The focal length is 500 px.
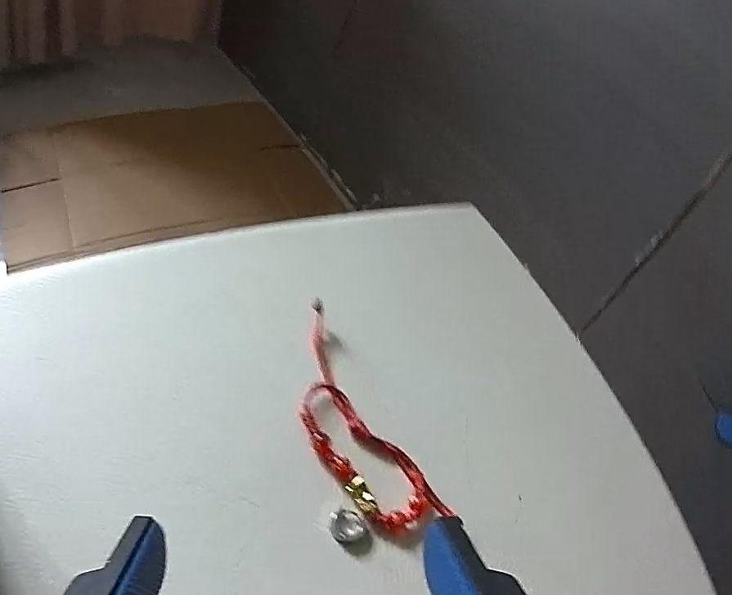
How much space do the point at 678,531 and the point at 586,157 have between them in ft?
1.670

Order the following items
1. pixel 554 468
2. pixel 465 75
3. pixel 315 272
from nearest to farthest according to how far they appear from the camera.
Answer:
pixel 554 468, pixel 315 272, pixel 465 75

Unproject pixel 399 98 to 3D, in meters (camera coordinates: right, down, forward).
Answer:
(0.070, -0.366, 0.875)

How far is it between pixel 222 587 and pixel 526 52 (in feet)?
2.395

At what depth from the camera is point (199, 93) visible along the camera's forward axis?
1.227 meters

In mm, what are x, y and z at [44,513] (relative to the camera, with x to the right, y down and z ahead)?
(-108, 70, 133)

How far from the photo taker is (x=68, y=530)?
0.132 m

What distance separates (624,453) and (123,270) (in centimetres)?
27.1

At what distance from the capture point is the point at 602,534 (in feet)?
0.662

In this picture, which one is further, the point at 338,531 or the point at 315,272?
the point at 315,272

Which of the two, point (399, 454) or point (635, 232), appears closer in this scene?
point (399, 454)

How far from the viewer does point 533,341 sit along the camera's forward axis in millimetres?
267

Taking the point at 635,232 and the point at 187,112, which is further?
the point at 187,112

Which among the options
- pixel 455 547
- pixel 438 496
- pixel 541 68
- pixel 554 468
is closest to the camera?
pixel 455 547

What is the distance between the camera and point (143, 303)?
0.205m

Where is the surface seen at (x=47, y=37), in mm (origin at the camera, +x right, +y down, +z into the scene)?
(-826, -784, 1066)

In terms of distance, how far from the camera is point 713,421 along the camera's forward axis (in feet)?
1.622

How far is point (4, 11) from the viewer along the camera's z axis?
0.912m

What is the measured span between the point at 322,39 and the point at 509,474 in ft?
3.459

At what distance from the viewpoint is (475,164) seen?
0.767 metres

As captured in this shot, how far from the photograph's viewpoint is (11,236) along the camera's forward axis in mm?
738

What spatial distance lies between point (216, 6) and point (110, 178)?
2.715 feet

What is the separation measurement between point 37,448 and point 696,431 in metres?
0.657
